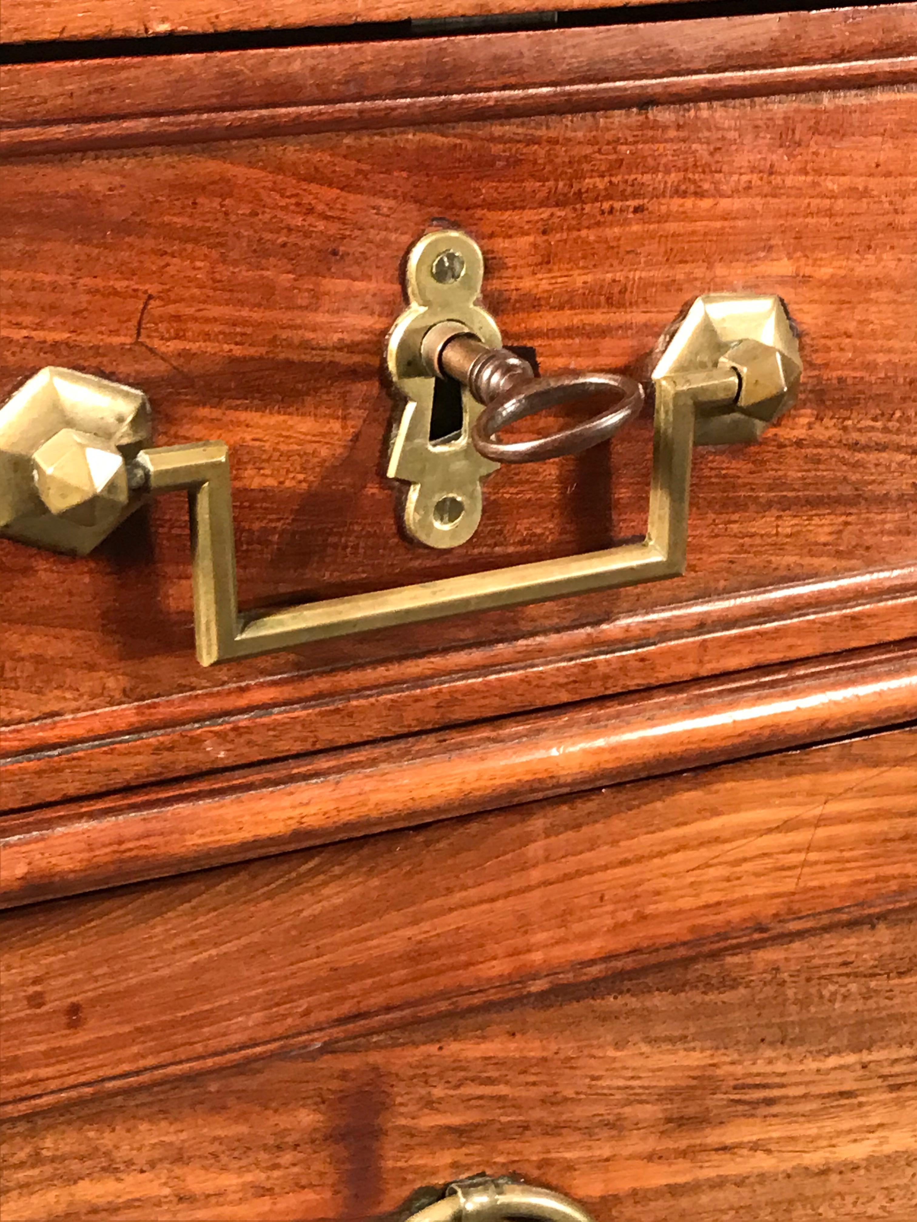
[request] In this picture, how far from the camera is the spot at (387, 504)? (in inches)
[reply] Roughly 16.4 inches.
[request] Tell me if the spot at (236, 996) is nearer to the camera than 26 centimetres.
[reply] No.
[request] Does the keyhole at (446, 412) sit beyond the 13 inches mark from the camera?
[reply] Yes.
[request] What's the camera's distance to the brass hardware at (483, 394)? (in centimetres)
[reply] Roughly 39.2 centimetres.
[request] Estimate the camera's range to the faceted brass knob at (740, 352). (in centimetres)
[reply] Roughly 41.7 centimetres.
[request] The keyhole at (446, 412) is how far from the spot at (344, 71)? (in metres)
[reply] Roughly 0.077 metres.
